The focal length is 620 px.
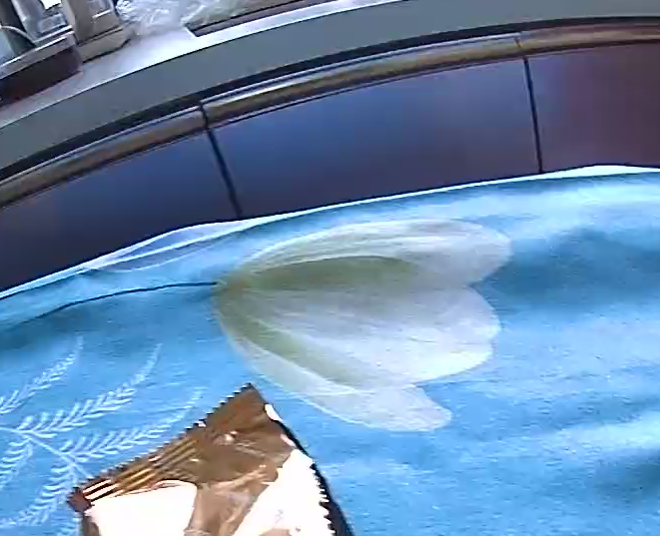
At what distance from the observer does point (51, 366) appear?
26.9 cm

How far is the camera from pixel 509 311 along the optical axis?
24.2cm

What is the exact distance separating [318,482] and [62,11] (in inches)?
36.77

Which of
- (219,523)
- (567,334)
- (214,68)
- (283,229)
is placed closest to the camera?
(219,523)

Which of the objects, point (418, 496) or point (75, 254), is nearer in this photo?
point (418, 496)

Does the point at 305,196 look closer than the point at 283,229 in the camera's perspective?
No

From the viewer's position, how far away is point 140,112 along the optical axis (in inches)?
21.59

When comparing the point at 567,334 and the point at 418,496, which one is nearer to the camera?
the point at 418,496

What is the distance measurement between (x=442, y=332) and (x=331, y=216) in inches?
3.79

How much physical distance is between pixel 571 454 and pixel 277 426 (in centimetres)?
9.6

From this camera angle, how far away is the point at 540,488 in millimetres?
168

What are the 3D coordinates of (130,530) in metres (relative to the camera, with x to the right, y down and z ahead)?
(-0.054, 0.072, 0.152)

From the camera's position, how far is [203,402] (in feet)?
0.75

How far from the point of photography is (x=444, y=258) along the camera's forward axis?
267mm

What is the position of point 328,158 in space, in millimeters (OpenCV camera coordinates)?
(2, -108, 601)

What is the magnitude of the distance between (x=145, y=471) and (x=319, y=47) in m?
0.47

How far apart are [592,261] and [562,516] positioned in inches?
5.06

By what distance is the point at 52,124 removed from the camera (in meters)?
0.53

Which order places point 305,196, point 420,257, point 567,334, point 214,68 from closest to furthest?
point 567,334, point 420,257, point 214,68, point 305,196

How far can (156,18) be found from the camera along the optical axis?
2.983ft

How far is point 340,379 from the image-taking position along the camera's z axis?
0.738ft

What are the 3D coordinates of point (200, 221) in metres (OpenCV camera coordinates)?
(-0.125, -0.048, 0.602)

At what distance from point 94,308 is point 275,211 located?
1.086 ft
